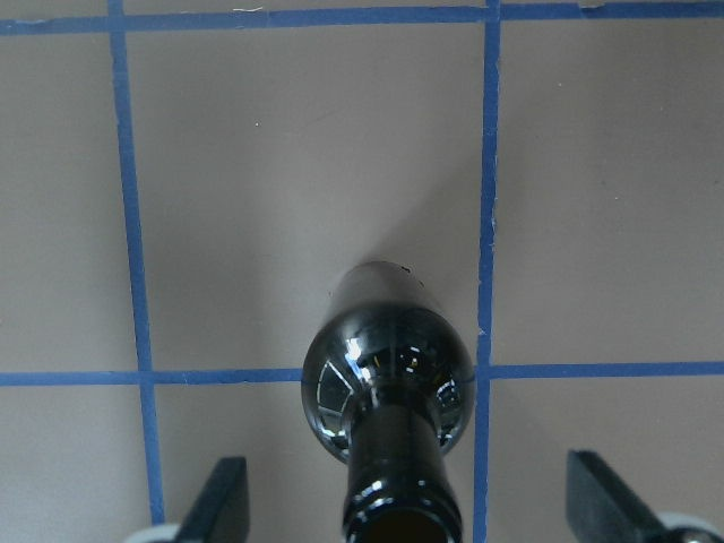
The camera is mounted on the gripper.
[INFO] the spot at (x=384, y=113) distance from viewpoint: 34 cm
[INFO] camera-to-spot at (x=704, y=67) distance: 34 cm
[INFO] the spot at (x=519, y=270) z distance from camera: 36 cm
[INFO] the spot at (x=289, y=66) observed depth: 34 cm
